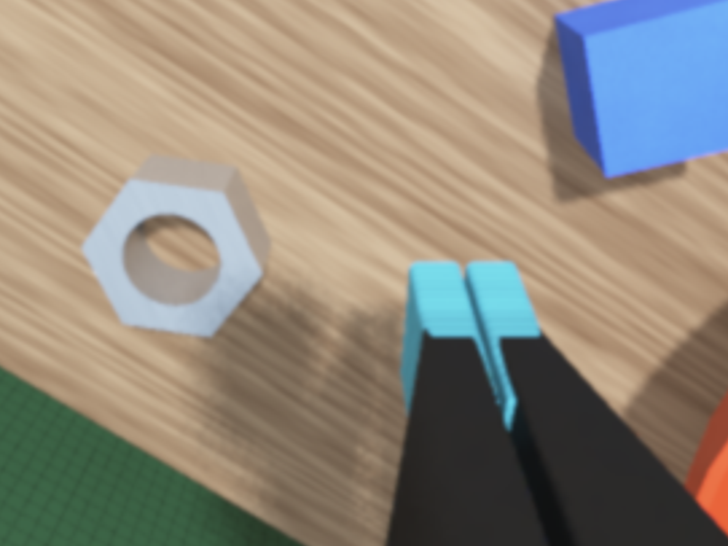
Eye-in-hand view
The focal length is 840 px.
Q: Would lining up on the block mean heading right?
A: Yes
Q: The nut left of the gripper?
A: Yes
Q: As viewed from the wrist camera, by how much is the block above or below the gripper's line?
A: Up by 1.5 cm
